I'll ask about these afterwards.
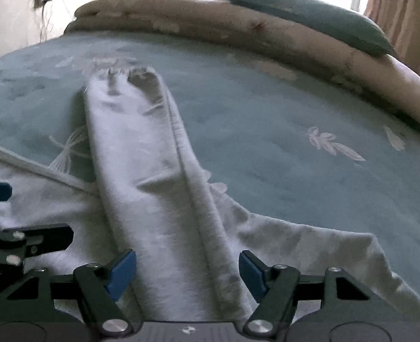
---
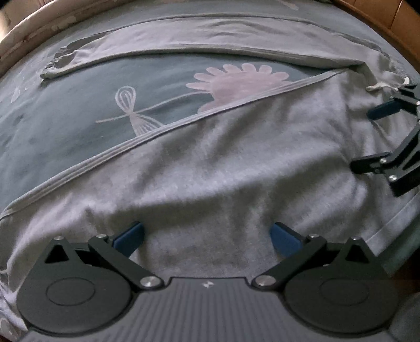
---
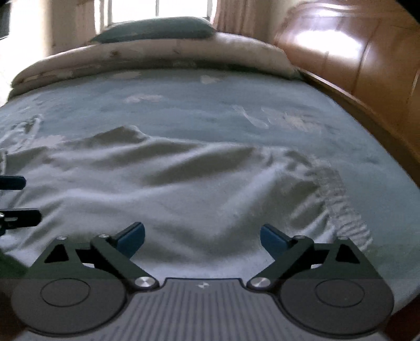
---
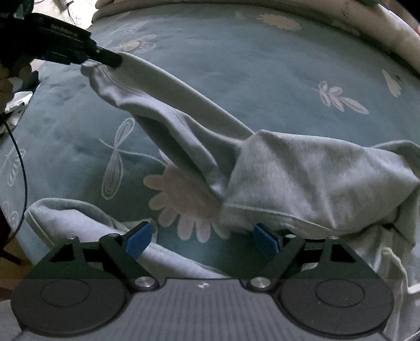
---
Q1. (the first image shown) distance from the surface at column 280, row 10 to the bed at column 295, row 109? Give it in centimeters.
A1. 52.6 cm

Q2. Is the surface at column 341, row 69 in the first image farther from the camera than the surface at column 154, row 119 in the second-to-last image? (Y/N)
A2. Y

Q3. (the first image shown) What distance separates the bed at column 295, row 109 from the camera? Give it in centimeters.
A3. 46.2 cm

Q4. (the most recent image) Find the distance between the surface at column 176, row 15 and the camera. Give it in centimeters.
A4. 47.9 cm

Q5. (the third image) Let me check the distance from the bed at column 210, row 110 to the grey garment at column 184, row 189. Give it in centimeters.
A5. 25.4 cm

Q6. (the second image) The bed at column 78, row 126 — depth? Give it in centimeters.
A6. 19.0 cm

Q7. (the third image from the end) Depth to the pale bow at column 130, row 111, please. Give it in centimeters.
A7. 19.4 cm

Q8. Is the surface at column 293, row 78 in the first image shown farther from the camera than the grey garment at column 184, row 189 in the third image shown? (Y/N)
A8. Y

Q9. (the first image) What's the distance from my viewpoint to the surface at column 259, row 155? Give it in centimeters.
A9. 31.8 cm

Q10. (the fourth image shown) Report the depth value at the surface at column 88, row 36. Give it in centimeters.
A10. 13.3 cm

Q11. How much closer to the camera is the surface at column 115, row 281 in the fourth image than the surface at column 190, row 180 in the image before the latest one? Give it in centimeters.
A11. 17.2 cm

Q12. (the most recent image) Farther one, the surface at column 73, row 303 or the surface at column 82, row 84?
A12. The surface at column 82, row 84

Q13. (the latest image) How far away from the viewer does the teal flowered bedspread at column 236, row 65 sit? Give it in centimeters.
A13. 31.1 cm

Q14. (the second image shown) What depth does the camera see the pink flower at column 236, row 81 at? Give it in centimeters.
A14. 21.2 cm

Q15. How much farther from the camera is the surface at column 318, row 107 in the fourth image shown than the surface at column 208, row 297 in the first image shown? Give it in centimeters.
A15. 10.0 cm

